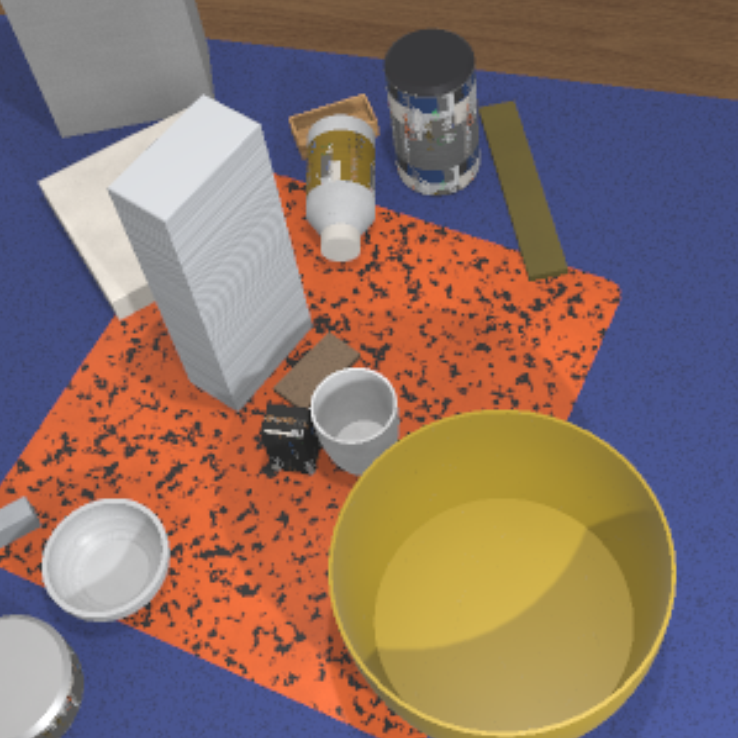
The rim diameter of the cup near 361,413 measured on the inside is 53 mm.
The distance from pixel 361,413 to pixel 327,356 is 56 mm.
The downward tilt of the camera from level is 58°.
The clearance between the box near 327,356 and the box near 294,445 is 22 mm.
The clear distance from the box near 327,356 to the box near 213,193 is 11 mm.
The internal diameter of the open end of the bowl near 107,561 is 75 mm.
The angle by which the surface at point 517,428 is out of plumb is 3°.
